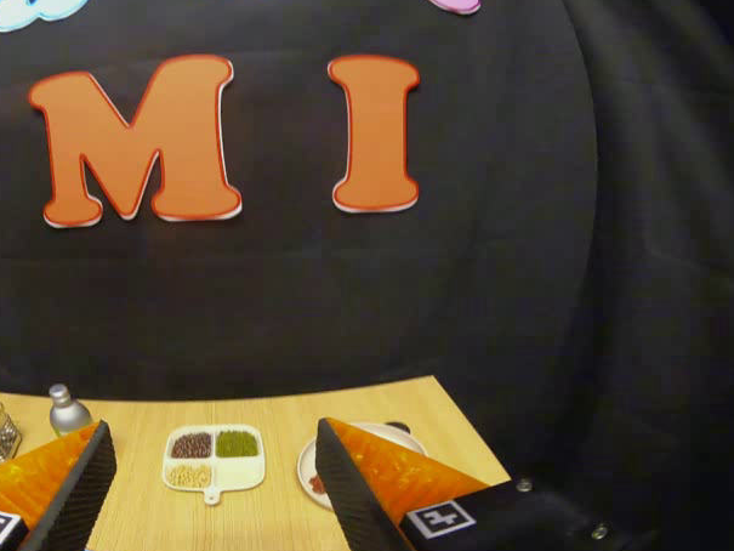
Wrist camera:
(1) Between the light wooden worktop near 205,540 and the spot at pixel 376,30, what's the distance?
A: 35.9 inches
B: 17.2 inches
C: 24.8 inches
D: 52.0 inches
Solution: A
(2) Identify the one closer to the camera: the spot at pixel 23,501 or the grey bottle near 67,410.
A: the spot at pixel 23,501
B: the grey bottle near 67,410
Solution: A
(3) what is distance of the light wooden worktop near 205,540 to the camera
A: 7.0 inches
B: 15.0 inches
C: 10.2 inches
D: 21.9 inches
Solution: B
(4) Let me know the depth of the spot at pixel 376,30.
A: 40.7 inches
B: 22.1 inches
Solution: B
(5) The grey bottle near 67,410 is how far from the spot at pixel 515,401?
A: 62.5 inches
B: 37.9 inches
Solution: B
